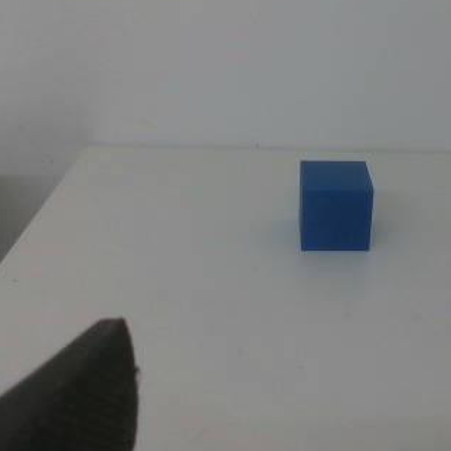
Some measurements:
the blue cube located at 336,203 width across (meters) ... 0.05
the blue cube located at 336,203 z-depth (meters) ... 0.47
